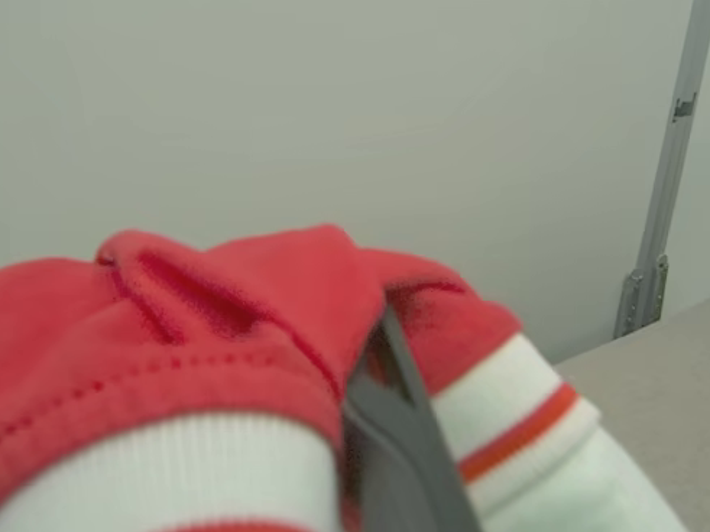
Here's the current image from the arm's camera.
[request] Range to the spot at pixel <462, 214>?
[reply] 88.4 cm
[request] The spot at pixel <255, 104> — depth?
[reply] 65.6 cm
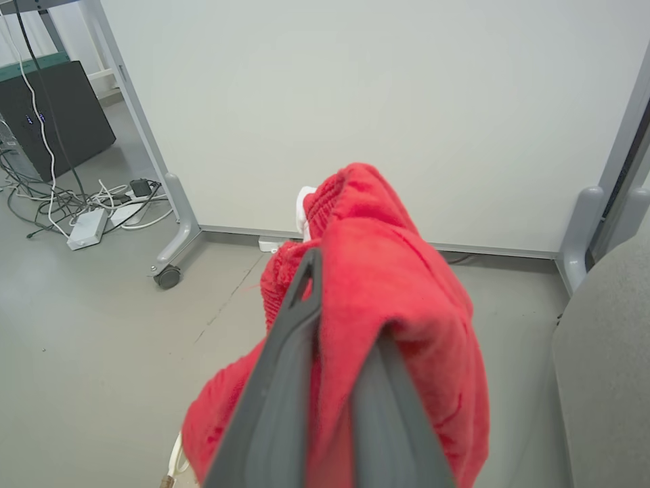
[request] Range to the spot at pixel <83, 268>?
[reply] 100.6 cm
[request] The spot at pixel <514, 459> — depth?
[reply] 48.1 cm
